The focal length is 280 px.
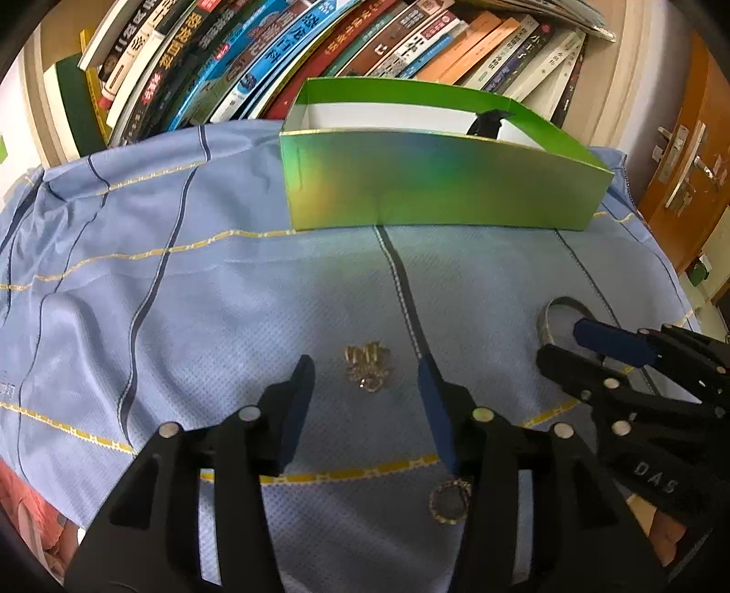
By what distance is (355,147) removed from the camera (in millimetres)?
143

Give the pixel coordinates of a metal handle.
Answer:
(704,169)

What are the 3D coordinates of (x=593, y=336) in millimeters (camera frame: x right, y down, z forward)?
(138, 28, 126)

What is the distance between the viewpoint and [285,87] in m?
0.259

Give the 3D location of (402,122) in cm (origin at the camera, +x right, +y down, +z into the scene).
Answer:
(4.7, -21.0, 30.6)

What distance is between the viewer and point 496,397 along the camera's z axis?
125 millimetres

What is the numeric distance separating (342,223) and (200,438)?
0.157 m

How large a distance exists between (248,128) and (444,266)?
0.891 feet

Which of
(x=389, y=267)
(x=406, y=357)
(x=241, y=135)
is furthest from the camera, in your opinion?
(x=241, y=135)

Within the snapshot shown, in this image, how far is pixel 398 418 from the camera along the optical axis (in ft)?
0.391

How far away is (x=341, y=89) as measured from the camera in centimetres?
26.7

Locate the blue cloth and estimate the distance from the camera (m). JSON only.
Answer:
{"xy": [205, 297], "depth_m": 0.153}

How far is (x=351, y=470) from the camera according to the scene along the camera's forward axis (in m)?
0.103

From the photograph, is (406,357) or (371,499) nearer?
(371,499)

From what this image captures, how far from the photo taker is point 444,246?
187mm

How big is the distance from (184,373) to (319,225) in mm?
128

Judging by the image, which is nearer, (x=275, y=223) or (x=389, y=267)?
(x=389, y=267)

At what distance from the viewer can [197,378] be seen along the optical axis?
0.394 feet

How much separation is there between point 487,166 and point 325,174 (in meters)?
0.104
